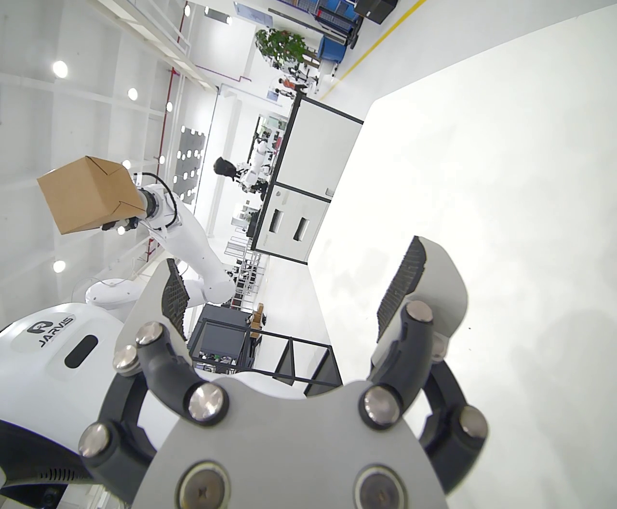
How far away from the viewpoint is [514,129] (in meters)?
0.236

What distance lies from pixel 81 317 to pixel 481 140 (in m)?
0.694

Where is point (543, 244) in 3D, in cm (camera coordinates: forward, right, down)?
(18.7, 21.9, -0.4)

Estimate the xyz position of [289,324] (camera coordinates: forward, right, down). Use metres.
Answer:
(3.462, -0.115, 1.130)

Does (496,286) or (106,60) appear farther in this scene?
(106,60)

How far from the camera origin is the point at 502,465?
0.164 m

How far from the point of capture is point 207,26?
4.980m

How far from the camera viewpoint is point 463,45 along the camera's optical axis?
125.8 cm

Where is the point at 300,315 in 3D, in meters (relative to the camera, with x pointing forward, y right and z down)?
(3.171, 0.038, 0.917)

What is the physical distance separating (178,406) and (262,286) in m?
5.965

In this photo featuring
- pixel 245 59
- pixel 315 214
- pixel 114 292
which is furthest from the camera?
pixel 245 59

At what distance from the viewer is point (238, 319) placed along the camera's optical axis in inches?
194.04

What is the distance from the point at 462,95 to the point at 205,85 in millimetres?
6832

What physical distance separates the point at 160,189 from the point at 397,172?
51.9 centimetres

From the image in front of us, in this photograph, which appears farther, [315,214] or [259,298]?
[259,298]

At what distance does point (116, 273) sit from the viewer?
17.852ft

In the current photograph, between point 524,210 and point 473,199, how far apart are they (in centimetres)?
6.9

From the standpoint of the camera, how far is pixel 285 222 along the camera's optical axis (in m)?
1.115

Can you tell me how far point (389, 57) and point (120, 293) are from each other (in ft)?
10.044

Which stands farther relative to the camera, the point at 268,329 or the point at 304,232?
the point at 268,329

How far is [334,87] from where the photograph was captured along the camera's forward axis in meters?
4.425

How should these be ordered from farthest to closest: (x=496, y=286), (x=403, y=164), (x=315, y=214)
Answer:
(x=315, y=214), (x=403, y=164), (x=496, y=286)

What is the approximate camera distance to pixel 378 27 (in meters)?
2.789
